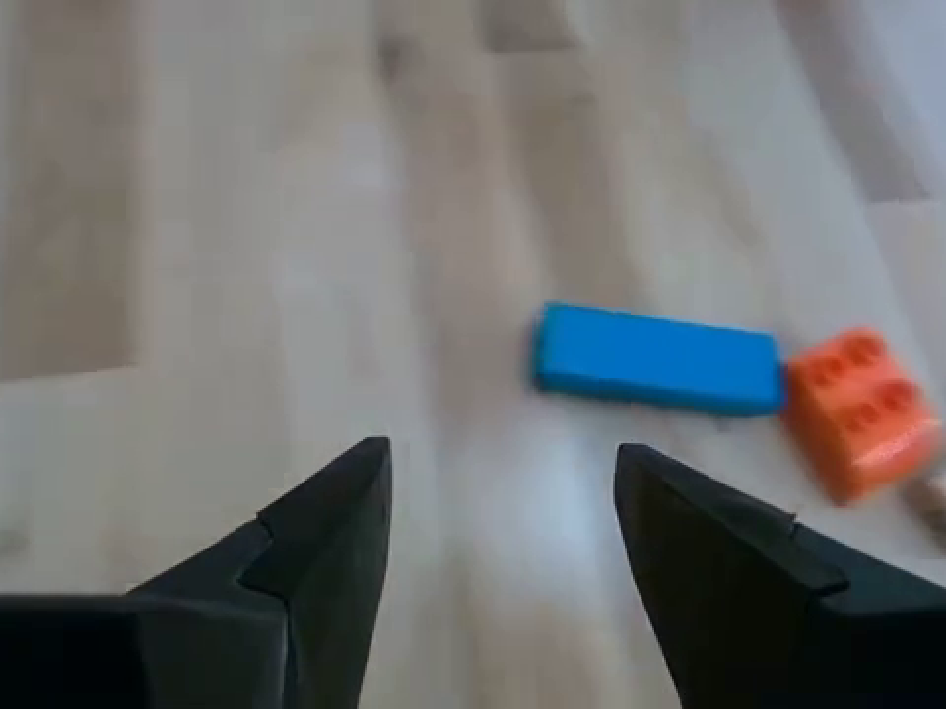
If a robot that mixes up left and right were told to grab the one on the left in this view, which of the orange block near (862,410) or the blue block near (659,363) would it grab? The orange block
Leave the leftmost of the two items and take the other. Which one gets taken, the blue block near (659,363) or the orange block near (862,410)? The orange block
